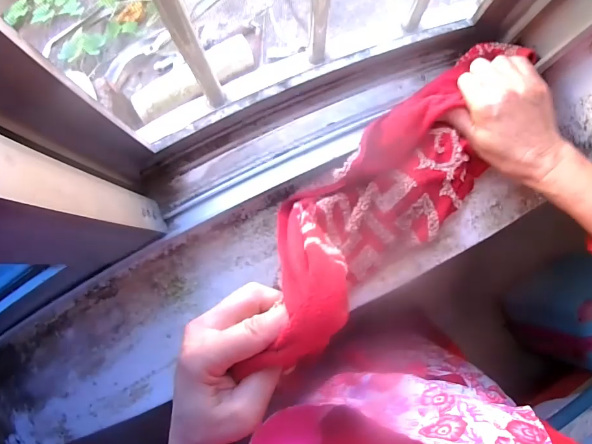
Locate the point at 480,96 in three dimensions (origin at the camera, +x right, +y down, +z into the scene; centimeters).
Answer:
(15.2, -10.8, 30.1)

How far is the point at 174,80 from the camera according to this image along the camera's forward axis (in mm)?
1643

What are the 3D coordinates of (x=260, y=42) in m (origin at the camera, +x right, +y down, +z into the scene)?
(-0.198, -0.818, 1.719)

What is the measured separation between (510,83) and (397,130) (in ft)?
0.36

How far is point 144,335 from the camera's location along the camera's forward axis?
0.37m

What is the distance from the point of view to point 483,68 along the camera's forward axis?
0.31 metres

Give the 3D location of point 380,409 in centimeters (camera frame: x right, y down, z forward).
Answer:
(5.4, 13.4, 25.8)

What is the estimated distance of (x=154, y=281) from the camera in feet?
1.20

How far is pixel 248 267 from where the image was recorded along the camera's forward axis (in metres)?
0.37

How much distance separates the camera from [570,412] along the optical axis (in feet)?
2.43

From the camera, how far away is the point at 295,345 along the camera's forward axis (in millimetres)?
212

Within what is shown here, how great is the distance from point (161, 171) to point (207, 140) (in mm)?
56

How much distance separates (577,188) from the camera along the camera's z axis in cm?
26.7

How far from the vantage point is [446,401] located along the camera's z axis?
9.34 inches
